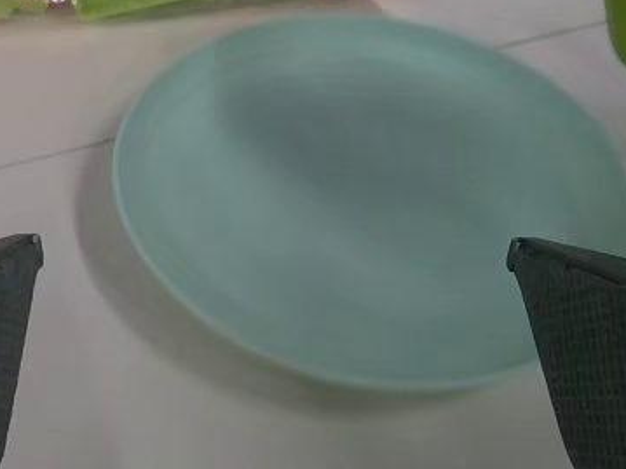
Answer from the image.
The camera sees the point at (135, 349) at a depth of 22 centimetres.
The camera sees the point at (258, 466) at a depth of 20 centimetres.
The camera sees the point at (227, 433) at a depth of 20 centimetres.
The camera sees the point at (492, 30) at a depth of 37 centimetres.
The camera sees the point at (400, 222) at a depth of 27 centimetres.
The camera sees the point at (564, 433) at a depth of 10 centimetres.
